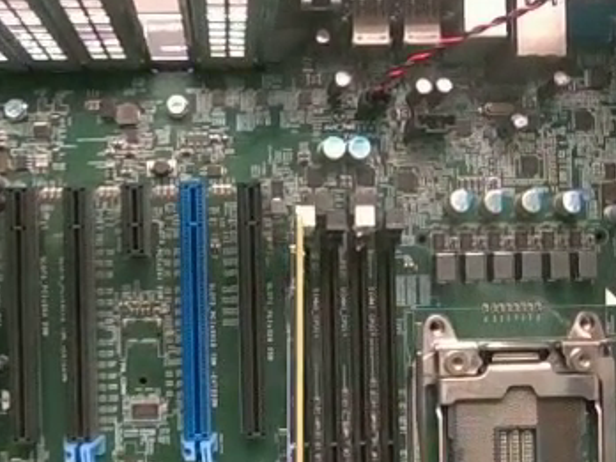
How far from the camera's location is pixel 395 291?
10.06 inches

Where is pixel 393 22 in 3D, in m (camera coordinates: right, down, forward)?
(0.030, -0.073, 0.255)

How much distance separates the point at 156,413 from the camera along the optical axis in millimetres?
242

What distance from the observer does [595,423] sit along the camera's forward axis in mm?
258

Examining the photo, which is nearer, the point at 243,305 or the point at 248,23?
the point at 248,23

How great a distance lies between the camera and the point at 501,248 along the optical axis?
261 millimetres

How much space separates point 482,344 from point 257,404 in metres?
0.084

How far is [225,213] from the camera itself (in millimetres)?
252

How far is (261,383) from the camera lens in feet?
0.789

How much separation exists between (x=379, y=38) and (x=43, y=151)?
0.411 ft

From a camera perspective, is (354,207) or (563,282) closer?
(354,207)

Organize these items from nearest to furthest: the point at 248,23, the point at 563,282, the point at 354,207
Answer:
the point at 248,23
the point at 354,207
the point at 563,282

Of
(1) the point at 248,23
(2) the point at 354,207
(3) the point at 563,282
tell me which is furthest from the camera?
(3) the point at 563,282

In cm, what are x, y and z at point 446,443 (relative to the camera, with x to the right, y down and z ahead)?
(5.0, 7.7, 25.0)

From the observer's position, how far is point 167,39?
22.7 cm

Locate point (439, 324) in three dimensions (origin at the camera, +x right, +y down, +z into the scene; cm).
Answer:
(4.8, 3.4, 25.7)

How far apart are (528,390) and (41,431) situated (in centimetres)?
17.6

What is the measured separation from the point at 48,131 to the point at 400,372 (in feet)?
0.505

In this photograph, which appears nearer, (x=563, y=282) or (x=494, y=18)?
(x=494, y=18)

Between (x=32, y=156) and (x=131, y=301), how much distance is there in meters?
0.064

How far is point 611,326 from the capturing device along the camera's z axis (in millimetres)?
264

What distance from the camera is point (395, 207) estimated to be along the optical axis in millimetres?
241

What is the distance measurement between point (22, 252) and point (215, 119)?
8.3 cm
